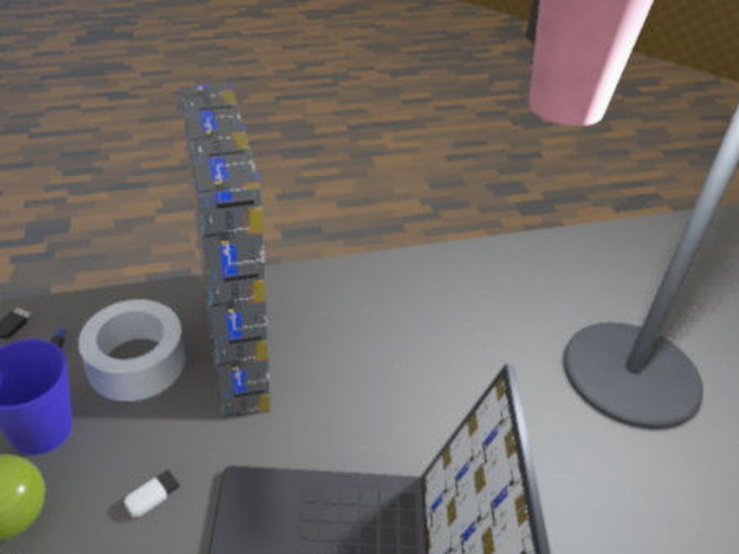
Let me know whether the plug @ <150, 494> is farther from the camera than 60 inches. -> No.
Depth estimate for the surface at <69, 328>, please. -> 34.4 inches.
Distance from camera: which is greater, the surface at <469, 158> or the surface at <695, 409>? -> The surface at <469, 158>.
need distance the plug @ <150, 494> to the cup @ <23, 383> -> 7.6 inches.
